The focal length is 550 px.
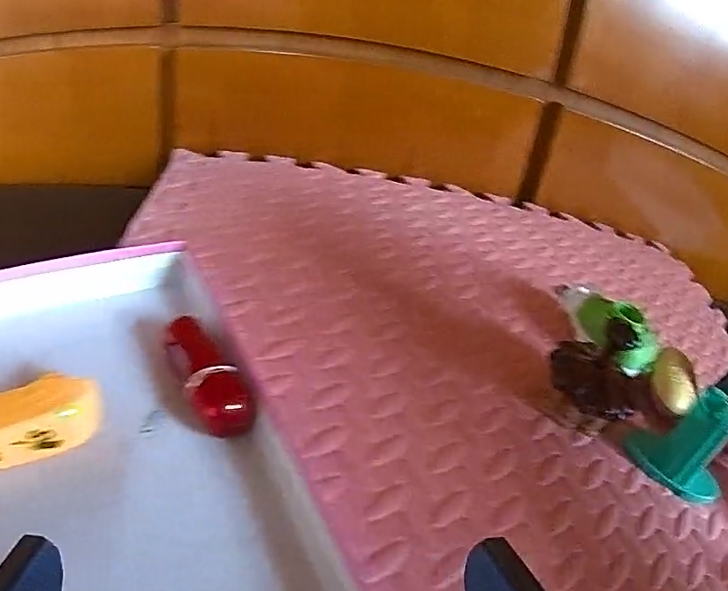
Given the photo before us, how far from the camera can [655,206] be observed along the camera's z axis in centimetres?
58.5

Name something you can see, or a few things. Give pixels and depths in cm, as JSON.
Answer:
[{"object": "yellow block-shaped toy", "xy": [28, 434], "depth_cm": 19.2}, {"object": "shiny red bottle-shaped toy", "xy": [209, 390], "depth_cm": 23.4}, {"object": "green toy", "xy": [616, 323], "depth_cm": 29.0}, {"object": "teal plastic stand", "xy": [682, 447], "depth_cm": 27.9}, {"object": "dark brown toy", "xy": [585, 385], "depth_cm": 29.2}]

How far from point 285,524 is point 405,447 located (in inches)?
3.17

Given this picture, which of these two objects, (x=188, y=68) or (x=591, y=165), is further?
(x=591, y=165)

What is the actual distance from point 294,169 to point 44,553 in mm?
469

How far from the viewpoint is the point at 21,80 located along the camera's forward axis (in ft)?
1.500

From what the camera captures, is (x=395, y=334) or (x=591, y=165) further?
(x=591, y=165)

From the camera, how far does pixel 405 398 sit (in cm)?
29.5

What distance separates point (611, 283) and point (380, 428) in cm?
31.9

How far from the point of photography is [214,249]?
37.6 centimetres

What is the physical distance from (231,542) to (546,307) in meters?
0.305

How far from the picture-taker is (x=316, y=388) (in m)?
0.287

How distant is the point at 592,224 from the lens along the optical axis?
0.586 meters

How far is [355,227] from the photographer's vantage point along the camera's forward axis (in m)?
0.443

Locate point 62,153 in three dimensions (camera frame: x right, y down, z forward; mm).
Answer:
(-315, -167, 512)

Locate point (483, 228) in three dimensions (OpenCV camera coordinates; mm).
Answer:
(112, -64, 499)

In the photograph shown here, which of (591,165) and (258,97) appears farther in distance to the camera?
(591,165)

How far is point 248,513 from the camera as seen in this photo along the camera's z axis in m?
0.210
